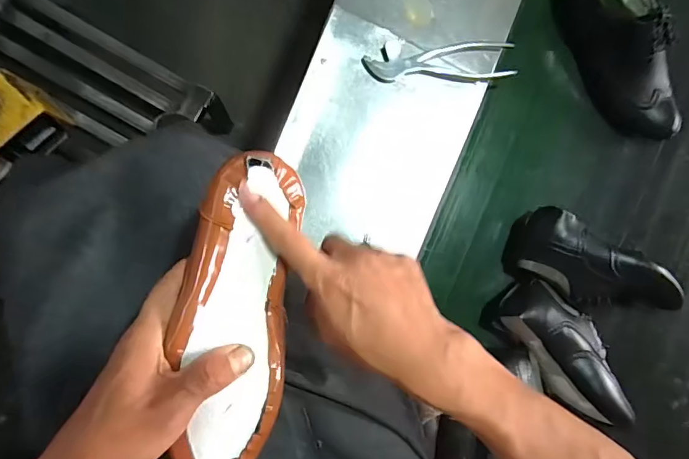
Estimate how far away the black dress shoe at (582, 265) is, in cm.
63.4
